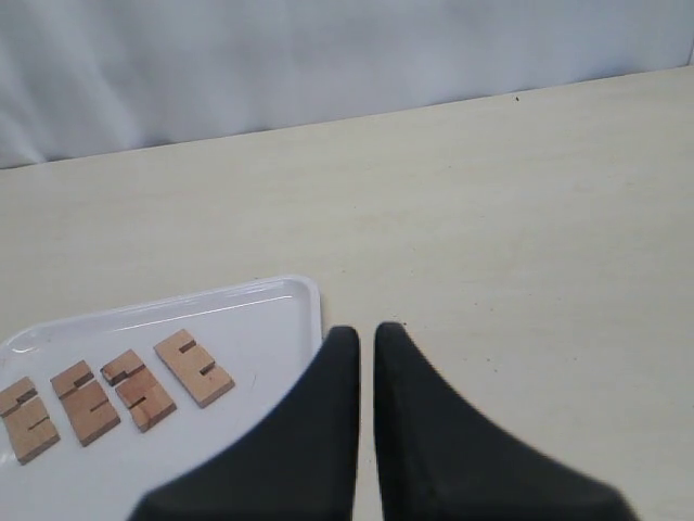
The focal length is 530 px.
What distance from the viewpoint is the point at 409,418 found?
0.077 m

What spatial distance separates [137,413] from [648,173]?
0.456m

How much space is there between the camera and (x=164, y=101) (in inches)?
27.03

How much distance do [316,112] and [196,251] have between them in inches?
11.02

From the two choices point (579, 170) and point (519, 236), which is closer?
point (519, 236)

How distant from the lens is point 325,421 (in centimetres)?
7.6

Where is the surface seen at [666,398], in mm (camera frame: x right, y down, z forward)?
(176, 88, 296)

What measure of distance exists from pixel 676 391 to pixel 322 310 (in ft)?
0.747

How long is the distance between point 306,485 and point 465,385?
0.936ft

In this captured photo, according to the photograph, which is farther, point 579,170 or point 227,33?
point 227,33

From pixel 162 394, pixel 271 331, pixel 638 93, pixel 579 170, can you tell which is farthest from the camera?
pixel 638 93

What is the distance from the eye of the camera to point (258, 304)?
0.421 m

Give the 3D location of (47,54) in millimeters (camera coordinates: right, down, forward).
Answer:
(-359, -221, 649)

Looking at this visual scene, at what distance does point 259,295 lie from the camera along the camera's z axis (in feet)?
1.403

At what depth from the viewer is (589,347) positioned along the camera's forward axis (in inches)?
13.09

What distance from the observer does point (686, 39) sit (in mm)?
620

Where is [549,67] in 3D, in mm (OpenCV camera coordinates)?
(245, -206, 650)

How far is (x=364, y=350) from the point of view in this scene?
361mm

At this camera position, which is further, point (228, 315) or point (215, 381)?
point (228, 315)

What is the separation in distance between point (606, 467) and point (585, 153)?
33.5 centimetres

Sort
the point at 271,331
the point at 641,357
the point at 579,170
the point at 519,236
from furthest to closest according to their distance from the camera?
the point at 579,170, the point at 519,236, the point at 271,331, the point at 641,357

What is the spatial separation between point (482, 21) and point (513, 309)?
0.387 m

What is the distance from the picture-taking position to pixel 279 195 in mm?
565
